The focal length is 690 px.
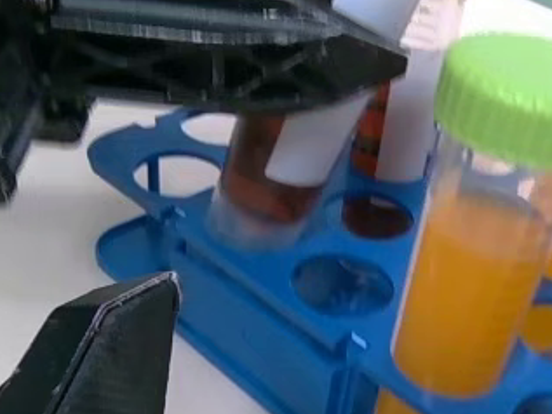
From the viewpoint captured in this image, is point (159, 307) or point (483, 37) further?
point (483, 37)

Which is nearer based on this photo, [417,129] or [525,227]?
[525,227]

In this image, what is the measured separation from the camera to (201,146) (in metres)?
0.238

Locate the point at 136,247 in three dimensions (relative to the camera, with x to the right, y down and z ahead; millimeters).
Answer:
(-49, 15, 253)

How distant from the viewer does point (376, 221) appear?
22.1 cm

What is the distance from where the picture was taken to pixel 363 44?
14.7 centimetres

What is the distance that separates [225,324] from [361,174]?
73 millimetres

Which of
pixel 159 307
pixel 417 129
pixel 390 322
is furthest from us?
pixel 417 129

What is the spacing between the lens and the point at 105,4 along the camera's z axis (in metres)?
0.143

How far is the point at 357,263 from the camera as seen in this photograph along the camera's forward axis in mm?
196

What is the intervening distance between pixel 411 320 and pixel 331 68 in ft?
0.189

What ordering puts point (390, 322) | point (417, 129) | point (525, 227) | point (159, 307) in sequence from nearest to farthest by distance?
point (159, 307)
point (525, 227)
point (390, 322)
point (417, 129)

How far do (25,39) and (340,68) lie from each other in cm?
6.3

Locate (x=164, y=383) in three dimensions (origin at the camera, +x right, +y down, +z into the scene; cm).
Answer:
(-1.6, 2.5, 9.7)

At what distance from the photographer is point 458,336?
0.475ft

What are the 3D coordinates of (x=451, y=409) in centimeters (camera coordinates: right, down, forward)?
(4.0, 4.6, 15.0)

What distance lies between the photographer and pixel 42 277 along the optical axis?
239 mm

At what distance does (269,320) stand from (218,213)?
0.034m

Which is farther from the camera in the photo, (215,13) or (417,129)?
(417,129)

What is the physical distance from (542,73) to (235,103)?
0.203 ft

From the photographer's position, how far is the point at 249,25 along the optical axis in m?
0.140

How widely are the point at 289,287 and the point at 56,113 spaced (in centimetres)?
7.1

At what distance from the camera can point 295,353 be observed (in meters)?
0.179
